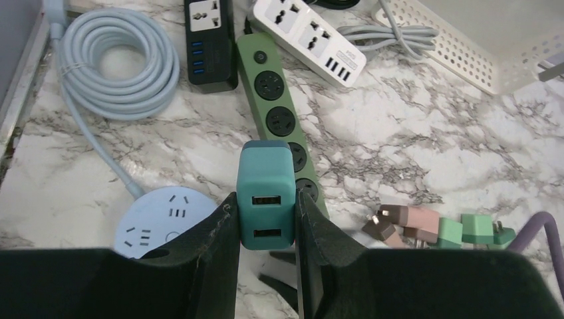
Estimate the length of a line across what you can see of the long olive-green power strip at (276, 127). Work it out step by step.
Actual span ≈ 5.2 cm
Edges: (258, 134), (298, 121)
Span in the image = √((298 − 258)² + (134 − 121)²) = 42 px
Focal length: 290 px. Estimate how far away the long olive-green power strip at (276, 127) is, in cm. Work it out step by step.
Depth = focal length × actual span / span in the image = 290 × 5.2 / 42 = 35.9 cm
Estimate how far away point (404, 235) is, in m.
0.42
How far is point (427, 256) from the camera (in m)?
0.03
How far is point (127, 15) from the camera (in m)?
0.28
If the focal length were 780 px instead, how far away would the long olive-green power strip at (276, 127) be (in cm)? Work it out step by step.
Depth = focal length × actual span / span in the image = 780 × 5.2 / 42 = 96.6 cm
